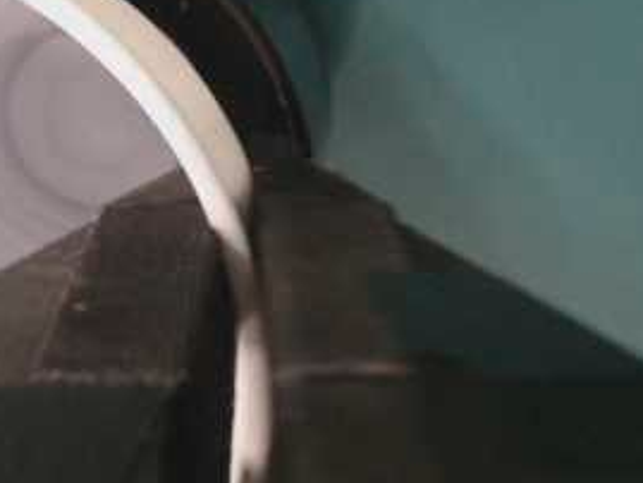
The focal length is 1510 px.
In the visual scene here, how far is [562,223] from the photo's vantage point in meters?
0.237

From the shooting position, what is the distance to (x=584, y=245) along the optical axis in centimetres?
23.8

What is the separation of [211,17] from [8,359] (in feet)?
0.264

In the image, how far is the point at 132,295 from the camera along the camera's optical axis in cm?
8.7

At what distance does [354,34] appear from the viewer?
229 mm

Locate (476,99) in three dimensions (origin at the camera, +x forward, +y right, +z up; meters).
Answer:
(0.231, 0.024, 0.022)

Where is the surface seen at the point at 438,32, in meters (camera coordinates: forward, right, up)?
(0.228, 0.018, 0.032)

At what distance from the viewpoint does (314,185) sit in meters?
0.113

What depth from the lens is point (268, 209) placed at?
107 mm

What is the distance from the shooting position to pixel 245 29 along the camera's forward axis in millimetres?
152

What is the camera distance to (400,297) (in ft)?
0.280

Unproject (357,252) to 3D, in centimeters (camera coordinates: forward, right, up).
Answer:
(9.5, 0.2, -0.1)

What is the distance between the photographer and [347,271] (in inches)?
3.57
